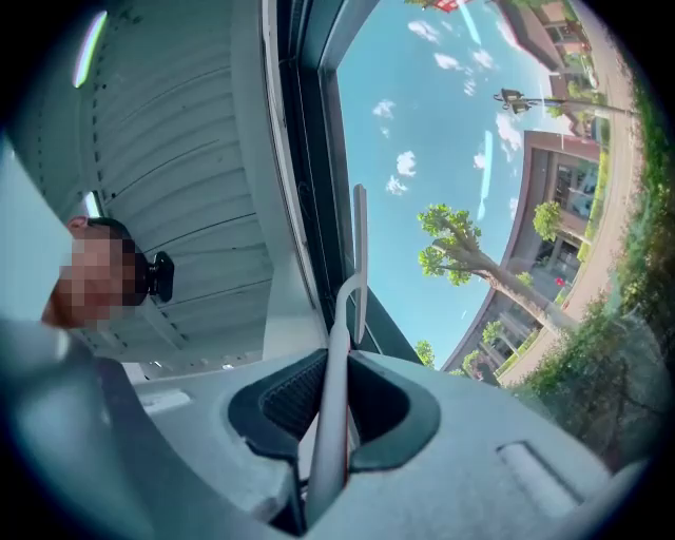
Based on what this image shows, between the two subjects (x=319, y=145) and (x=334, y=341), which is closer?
(x=334, y=341)

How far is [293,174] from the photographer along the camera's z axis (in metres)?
0.379

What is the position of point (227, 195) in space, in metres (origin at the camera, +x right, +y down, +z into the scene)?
(-0.944, -0.646, 1.105)

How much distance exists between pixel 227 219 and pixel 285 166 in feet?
3.975

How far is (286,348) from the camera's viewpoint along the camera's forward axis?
1.563 feet

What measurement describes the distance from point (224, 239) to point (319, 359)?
1.619m

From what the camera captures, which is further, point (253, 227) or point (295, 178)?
point (253, 227)

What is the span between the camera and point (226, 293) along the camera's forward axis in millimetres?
1528

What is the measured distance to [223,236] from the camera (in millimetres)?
1257

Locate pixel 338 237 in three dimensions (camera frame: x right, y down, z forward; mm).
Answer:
(-5, -112, 510)

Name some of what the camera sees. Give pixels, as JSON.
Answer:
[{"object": "sky", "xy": [422, 128]}]

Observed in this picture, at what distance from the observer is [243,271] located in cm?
147.1

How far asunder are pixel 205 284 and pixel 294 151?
1748mm

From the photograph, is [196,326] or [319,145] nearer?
[319,145]

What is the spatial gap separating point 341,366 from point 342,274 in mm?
503

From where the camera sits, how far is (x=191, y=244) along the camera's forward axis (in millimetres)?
1182

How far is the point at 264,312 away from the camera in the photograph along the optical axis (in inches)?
69.56

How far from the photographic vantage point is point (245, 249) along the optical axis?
137.3 cm
